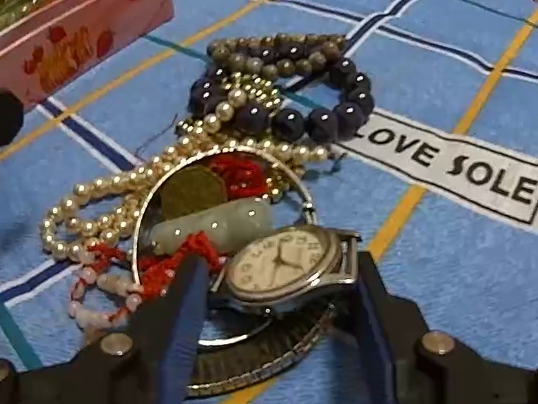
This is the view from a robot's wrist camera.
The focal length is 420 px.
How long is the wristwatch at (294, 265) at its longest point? Best guess, 1.6 inches.
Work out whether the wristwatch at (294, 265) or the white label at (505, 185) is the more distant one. Probably the white label.
